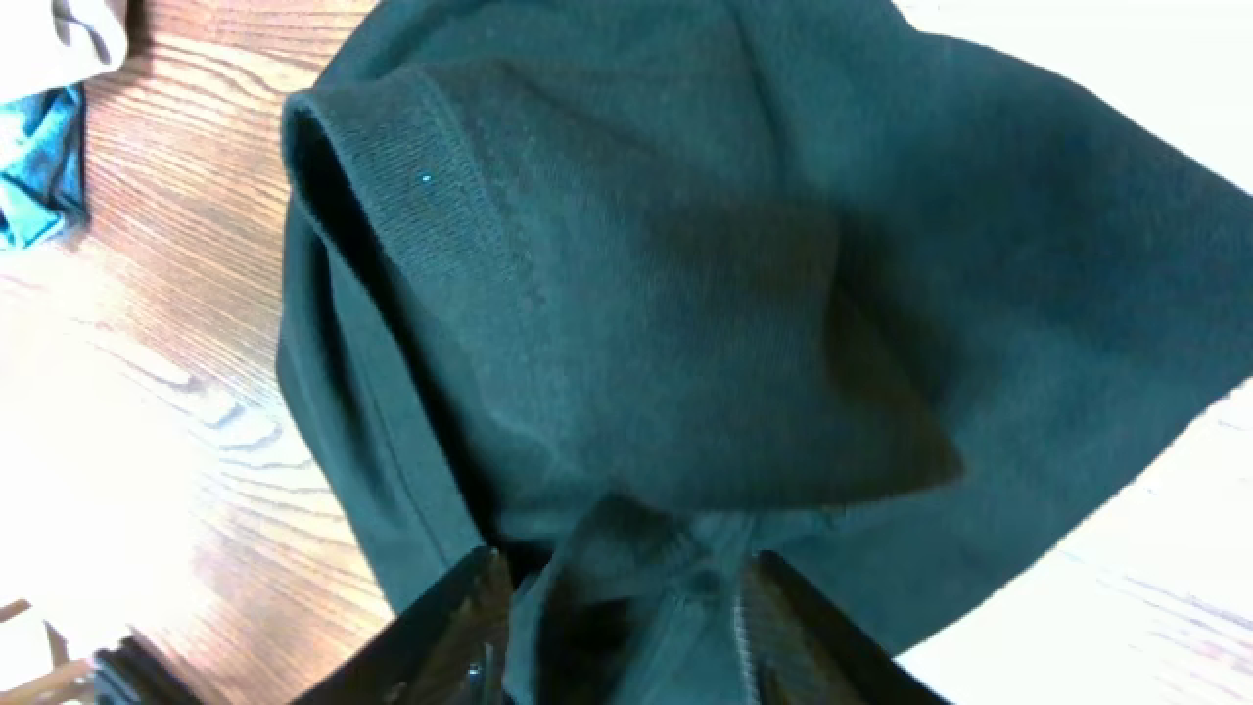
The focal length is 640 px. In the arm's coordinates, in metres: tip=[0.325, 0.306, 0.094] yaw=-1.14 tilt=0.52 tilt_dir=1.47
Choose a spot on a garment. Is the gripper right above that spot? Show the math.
Garment: at (758, 282)
Where the gripper would land: (694, 505)
Gap right in the image ~ 0.007 m
Gap up in the image ~ 0.042 m
Image right, in the arm's axes = (cos(yaw), sin(yaw)) = (cos(-1.14), sin(-1.14)) = (0.418, -0.909)
Image up, in the arm's axes = (-sin(yaw), cos(yaw)) = (0.909, 0.418)
Move = gap right * image right + gap up * image up = 0.007 * (0.418, -0.909) + 0.042 * (0.909, 0.418) = (0.041, 0.011) m
Target = tip + move = (0.325, 0.306) + (0.041, 0.011) = (0.366, 0.317) m
Length of the move = sqrt(0.041**2 + 0.011**2) = 0.042 m
Lined up (within 0.02 m)? 0.042 >= 0.02, so no
